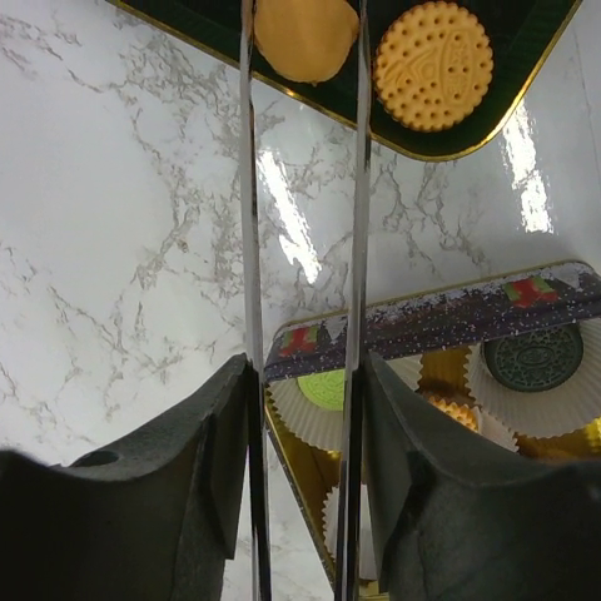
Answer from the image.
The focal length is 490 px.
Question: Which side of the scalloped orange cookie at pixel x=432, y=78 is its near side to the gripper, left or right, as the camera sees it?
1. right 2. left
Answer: 2

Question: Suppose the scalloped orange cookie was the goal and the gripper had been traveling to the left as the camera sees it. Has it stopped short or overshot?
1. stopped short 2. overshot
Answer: 2

